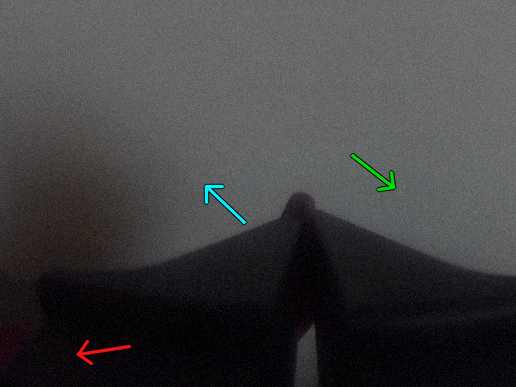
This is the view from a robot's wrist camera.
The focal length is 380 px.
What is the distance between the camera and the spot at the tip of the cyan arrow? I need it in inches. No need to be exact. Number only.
10
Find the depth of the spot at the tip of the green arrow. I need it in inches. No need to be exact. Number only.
9
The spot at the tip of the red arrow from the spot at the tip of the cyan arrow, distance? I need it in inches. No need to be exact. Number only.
8
